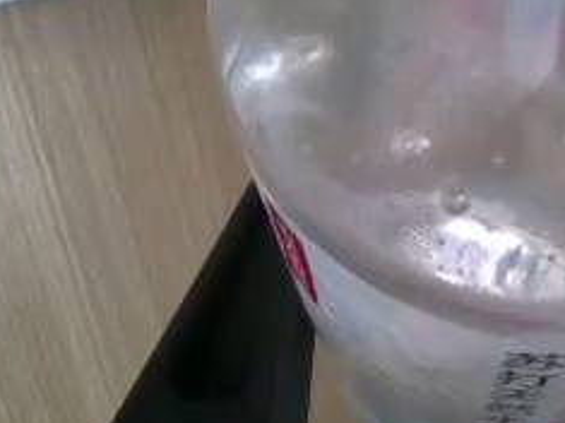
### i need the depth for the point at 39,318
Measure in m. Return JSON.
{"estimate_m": 0.341}

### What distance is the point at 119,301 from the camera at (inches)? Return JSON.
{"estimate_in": 14.3}

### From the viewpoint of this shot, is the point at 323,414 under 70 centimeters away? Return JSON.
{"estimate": true}

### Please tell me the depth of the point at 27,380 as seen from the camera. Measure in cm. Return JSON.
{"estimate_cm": 34.0}

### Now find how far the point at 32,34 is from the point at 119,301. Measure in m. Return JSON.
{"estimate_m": 0.117}

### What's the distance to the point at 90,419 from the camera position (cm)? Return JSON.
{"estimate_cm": 36.0}

